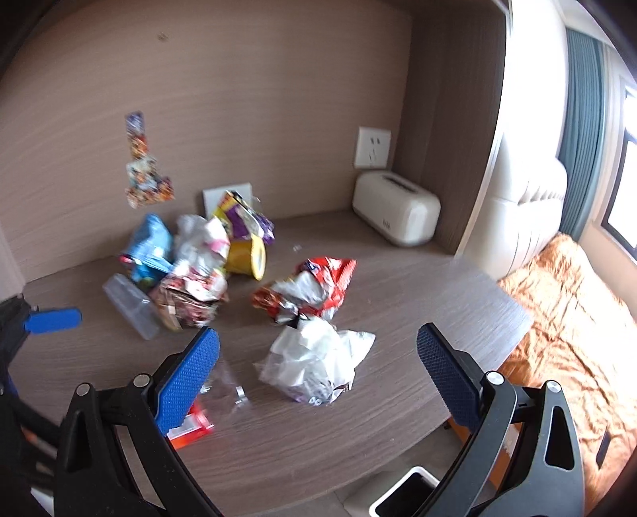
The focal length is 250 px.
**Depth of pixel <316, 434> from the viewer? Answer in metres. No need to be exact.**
0.18

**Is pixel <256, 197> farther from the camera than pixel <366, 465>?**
yes

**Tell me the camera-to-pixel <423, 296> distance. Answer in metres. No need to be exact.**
0.33

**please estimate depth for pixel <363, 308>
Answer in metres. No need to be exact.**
0.31

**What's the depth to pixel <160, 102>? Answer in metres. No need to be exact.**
0.25

